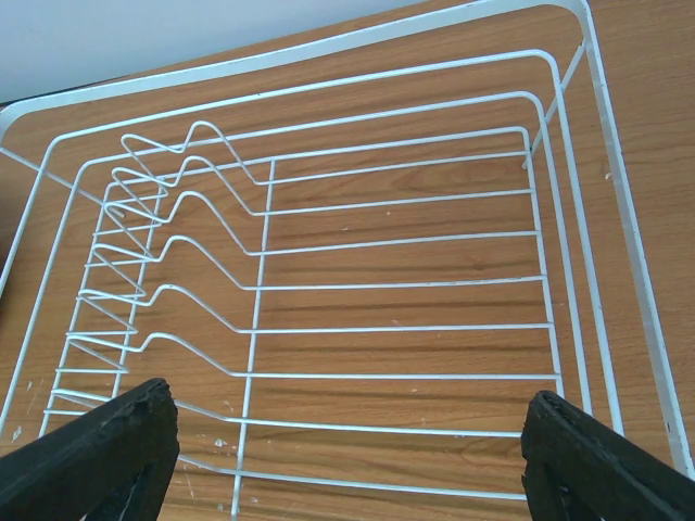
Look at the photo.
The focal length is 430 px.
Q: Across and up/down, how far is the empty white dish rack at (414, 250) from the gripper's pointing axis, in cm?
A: Move the gripper 4.4 centimeters right and 6.5 centimeters down.
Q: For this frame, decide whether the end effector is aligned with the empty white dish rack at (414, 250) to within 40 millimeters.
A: no
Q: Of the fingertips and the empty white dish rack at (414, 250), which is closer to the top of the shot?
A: The empty white dish rack at (414, 250) is closer to the top edge than the fingertips.
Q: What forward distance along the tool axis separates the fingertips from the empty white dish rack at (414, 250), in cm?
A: Something like 20.8 centimeters.
